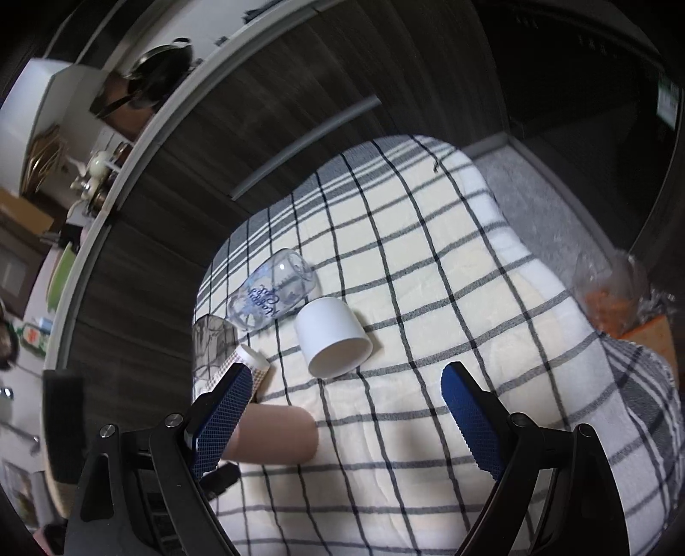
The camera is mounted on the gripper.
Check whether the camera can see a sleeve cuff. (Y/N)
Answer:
N
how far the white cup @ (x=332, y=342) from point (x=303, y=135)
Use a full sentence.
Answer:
The real-world distance between the white cup @ (x=332, y=342) and point (x=303, y=135) is approximately 27.8 in.
